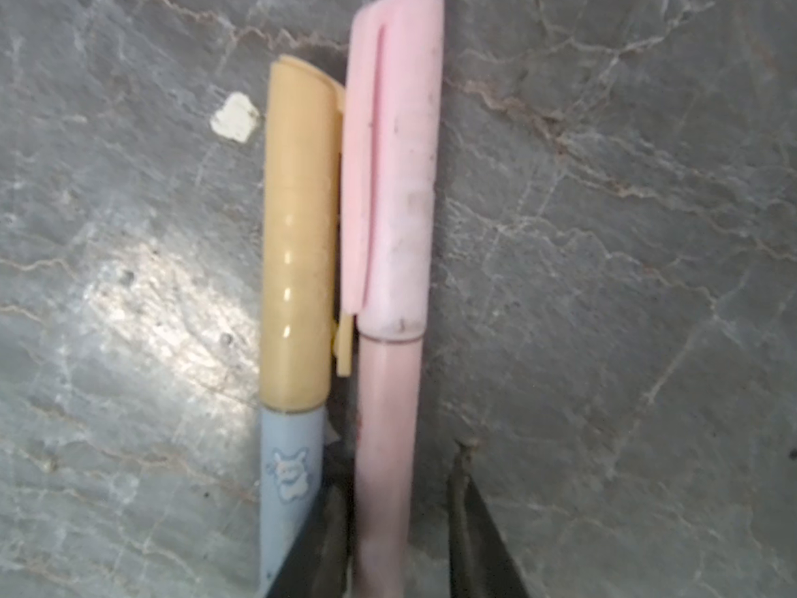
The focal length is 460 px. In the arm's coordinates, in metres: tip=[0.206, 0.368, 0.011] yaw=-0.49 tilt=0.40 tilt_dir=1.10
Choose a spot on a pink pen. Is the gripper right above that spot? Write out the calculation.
Pink pen: at (386, 415)
Spot straight below the gripper: (388, 504)
Offset right in the picture ≈ 0.000 m
Offset up in the picture ≈ 0.021 m
Picture right, in the arm's axes = (cos(yaw), sin(yaw)) = (cos(-0.49), sin(-0.49)) = (0.882, -0.471)
Picture up, in the arm's axes = (-sin(yaw), cos(yaw)) = (0.471, 0.882)
Move = offset right · picture right + offset up · picture up = 0.000 · (0.882, -0.471) + 0.021 · (0.471, 0.882) = (0.010, 0.019) m
Target = tip + move = (0.206, 0.368) + (0.010, 0.019) = (0.216, 0.387) m
Length of the move = √(0.010² + 0.019²) = 0.021 m
Lined up (within 0.02 m)? 0.021 ≥ 0.02, so no
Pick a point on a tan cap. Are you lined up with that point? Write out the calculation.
Tan cap: at (301, 244)
Spot straight below the gripper: (388, 504)
Offset right in the picture ≈ -0.014 m
Offset up in the picture ≈ 0.050 m
Picture right, in the arm's axes = (cos(yaw), sin(yaw)) = (cos(-0.49), sin(-0.49)) = (0.882, -0.471)
Picture up, in the arm's axes = (-sin(yaw), cos(yaw)) = (0.471, 0.882)
Move = offset right · picture right + offset up · picture up = -0.014 · (0.882, -0.471) + 0.050 · (0.471, 0.882) = (0.011, 0.051) m
Target = tip + move = (0.206, 0.368) + (0.011, 0.051) = (0.217, 0.419) m
Length of the move = √(0.011² + 0.051²) = 0.052 m
Lined up (within 0.02 m)? 0.052 ≥ 0.02, so no
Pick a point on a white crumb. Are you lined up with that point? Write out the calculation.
White crumb: at (233, 117)
Spot straight below the gripper: (388, 504)
Offset right in the picture ≈ -0.030 m
Offset up in the picture ≈ 0.073 m
Picture right, in the arm's axes = (cos(yaw), sin(yaw)) = (cos(-0.49), sin(-0.49)) = (0.882, -0.471)
Picture up, in the arm's axes = (-sin(yaw), cos(yaw)) = (0.471, 0.882)
Move = offset right · picture right + offset up · picture up = -0.030 · (0.882, -0.471) + 0.073 · (0.471, 0.882) = (0.008, 0.079) m
Target = tip + move = (0.206, 0.368) + (0.008, 0.079) = (0.214, 0.447) m
Length of the move = √(0.008² + 0.079²) = 0.079 m
Lined up (within 0.02 m)? 0.079 ≥ 0.02, so no
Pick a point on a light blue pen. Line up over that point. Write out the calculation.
Light blue pen: at (290, 485)
Spot straight below the gripper: (388, 504)
Offset right in the picture ≈ -0.018 m
Offset up in the picture ≈ 0.008 m
Picture right, in the arm's axes = (cos(yaw), sin(yaw)) = (cos(-0.49), sin(-0.49)) = (0.882, -0.471)
Picture up, in the arm's axes = (-sin(yaw), cos(yaw)) = (0.471, 0.882)
Move = offset right · picture right + offset up · picture up = -0.018 · (0.882, -0.471) + 0.008 · (0.471, 0.882) = (-0.012, 0.016) m
Target = tip + move = (0.206, 0.368) + (-0.012, 0.016) = (0.194, 0.384) m
Length of the move = √((-0.012)² + 0.016²) = 0.02000 m
Lined up before moving (within 0.02 m)? 0.02000 ≥ 0.02, so no
